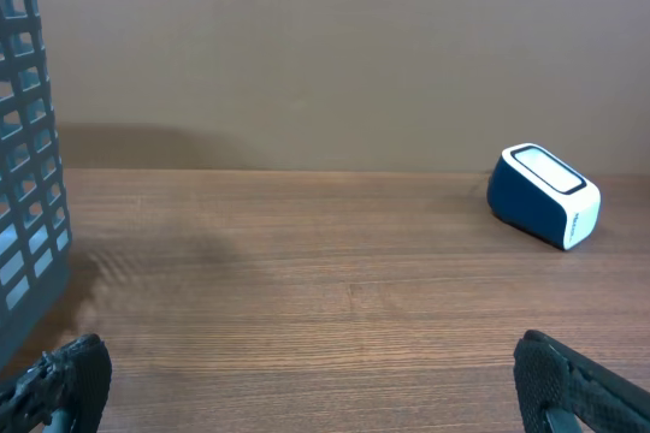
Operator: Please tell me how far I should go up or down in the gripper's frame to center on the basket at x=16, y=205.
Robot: down by 0.038 m
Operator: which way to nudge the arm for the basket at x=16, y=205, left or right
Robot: left
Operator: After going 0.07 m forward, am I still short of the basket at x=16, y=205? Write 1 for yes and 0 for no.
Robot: 1
